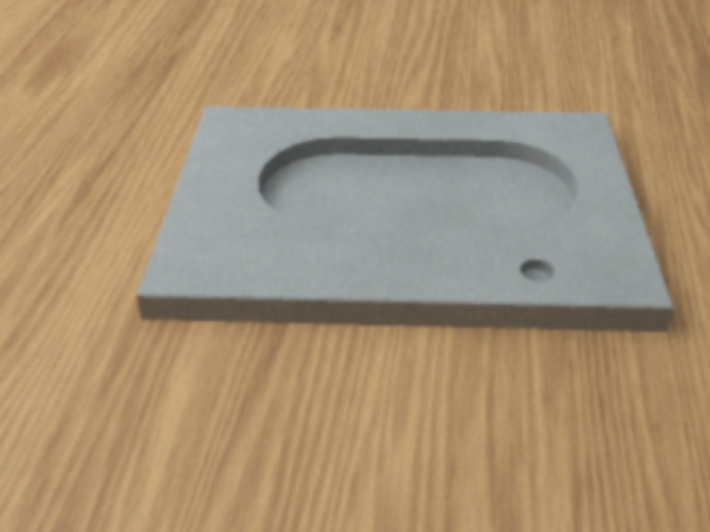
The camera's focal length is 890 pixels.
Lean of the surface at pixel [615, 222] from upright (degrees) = 90 deg
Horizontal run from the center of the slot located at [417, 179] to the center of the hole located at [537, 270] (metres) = 0.06 m
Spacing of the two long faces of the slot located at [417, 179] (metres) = 0.05 m
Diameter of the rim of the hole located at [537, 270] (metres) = 0.01 m
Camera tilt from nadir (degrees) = 49 deg
